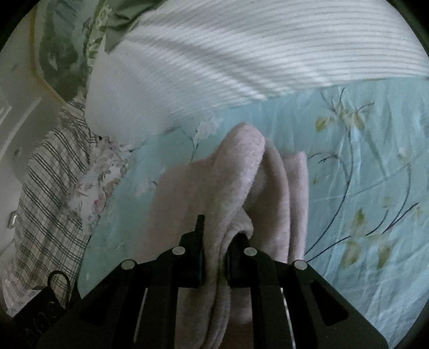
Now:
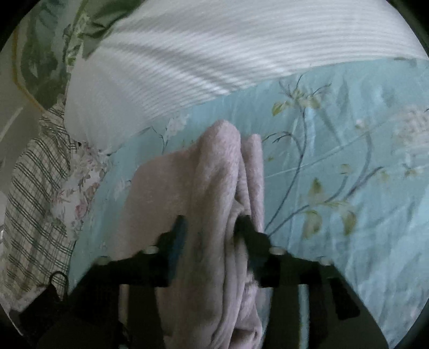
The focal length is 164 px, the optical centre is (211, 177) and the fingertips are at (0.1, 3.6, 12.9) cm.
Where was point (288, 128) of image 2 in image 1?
[334, 149]
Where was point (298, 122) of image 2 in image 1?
[344, 143]
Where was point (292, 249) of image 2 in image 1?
[328, 277]
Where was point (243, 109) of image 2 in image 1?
[284, 120]
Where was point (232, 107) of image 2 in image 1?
[271, 116]
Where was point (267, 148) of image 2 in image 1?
[312, 169]
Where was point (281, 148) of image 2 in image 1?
[327, 171]
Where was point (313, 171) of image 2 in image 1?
[358, 201]
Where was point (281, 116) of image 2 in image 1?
[325, 133]
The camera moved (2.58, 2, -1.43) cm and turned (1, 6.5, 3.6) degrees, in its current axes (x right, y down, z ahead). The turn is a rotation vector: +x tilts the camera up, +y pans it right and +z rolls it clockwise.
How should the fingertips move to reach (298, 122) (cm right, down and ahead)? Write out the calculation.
Match in image 1: (344, 143)
Lens distortion: too large to triangulate
Depth by eye ≈ 16.0 cm
Right of the camera ≈ 9.9 cm
Down from the camera ≈ -6.2 cm
From the fingertips = (right, down, depth) - fingertips = (9.9, -6.2, 16.0) - (0.1, 3.6, 12.9) = (9.8, -9.8, 3.1) cm
Between the fingers? no
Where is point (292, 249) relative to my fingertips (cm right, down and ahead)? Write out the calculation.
Match in image 1: (328, 277)
Lens distortion: too large to triangulate
Depth by eye ≈ 11.3 cm
Right of the camera ≈ 6.7 cm
Down from the camera ≈ 6.0 cm
From the fingertips = (right, down, depth) - fingertips = (6.7, 6.0, 11.3) - (0.1, 3.6, 12.9) = (6.6, 2.4, -1.6) cm
Between the fingers? no
